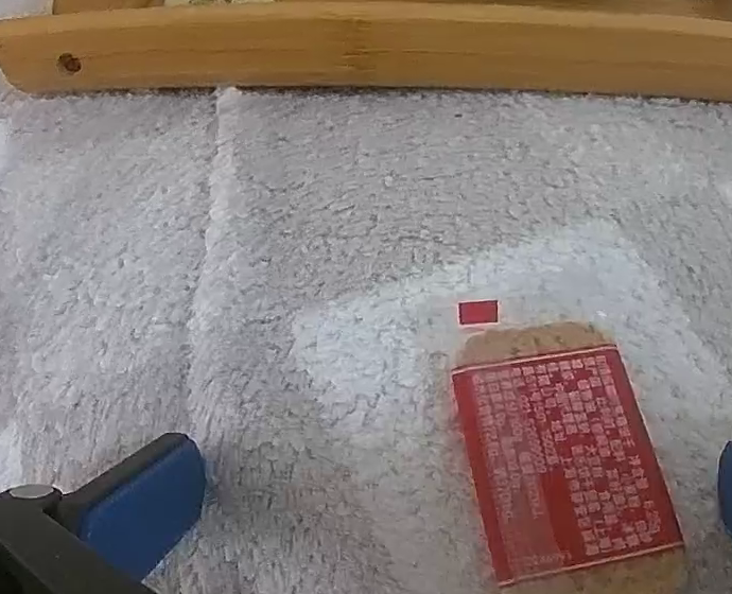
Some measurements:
Q1. What distance separates pixel (x=183, y=275) from the camera?
A. 5.4 cm
B. 10.3 cm
C. 19.5 cm
A1. C. 19.5 cm

Q2. Tell me the distance from the camera to pixel (x=420, y=516).
A. 15.0 cm
B. 9.9 cm
A2. A. 15.0 cm

Q3. depth of pixel (x=599, y=125)
A. 13.0 cm
B. 22.5 cm
A3. B. 22.5 cm

Q4. From the camera, how far is pixel (x=140, y=276)?
A. 85.3 cm
B. 52.2 cm
C. 31.9 cm
D. 19.5 cm
A4. D. 19.5 cm

Q5. Looking at this photo, what's the depth of pixel (x=152, y=219)?
A. 9.6 cm
B. 20.9 cm
C. 45.6 cm
A5. B. 20.9 cm

Q6. Estimate depth: pixel (x=603, y=147).
A. 31.4 cm
B. 45.3 cm
C. 65.4 cm
D. 21.7 cm
A6. D. 21.7 cm

